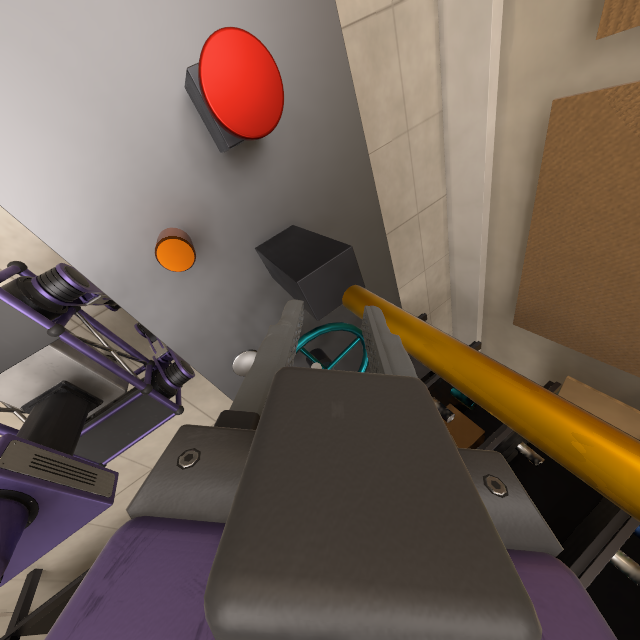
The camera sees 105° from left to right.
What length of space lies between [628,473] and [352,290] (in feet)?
0.828

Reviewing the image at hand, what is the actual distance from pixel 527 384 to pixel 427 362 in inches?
2.76

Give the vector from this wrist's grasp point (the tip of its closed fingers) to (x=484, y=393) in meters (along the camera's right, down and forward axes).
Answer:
(0.111, 0.058, 0.010)

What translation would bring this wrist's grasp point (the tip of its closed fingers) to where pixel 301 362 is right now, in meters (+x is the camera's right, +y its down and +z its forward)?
(-0.064, 0.131, 0.559)

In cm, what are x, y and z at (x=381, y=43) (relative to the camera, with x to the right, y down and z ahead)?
(29.7, -133.5, 117.7)

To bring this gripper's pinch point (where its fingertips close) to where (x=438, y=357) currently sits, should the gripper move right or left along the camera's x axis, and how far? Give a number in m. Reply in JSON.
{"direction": "right", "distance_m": 0.093}

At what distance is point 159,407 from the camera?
0.849m

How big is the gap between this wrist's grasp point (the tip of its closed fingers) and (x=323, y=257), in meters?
0.215

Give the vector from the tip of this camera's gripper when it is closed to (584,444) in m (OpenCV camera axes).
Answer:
(0.138, 0.073, -0.033)

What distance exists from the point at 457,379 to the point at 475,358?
22mm

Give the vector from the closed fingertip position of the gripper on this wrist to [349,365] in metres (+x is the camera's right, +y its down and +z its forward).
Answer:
(0.093, 0.161, 0.671)

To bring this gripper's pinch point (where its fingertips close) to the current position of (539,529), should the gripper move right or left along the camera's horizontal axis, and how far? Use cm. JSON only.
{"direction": "right", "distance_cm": 3.3}

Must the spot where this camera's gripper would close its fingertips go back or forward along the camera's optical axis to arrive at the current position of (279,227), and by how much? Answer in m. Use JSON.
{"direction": "forward", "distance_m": 0.355}

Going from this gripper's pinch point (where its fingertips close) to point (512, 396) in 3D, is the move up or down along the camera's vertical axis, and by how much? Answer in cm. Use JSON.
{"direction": "down", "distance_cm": 5.6}

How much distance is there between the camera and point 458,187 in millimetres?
1684

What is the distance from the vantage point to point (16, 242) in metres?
0.907

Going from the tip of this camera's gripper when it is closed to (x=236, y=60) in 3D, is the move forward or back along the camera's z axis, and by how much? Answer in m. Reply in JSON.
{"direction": "forward", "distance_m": 0.120}

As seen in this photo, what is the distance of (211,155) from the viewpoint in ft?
1.368

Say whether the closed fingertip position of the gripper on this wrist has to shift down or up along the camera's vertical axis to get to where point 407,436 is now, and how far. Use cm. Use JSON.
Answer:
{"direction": "down", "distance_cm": 2.2}

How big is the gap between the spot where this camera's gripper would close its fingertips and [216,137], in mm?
392
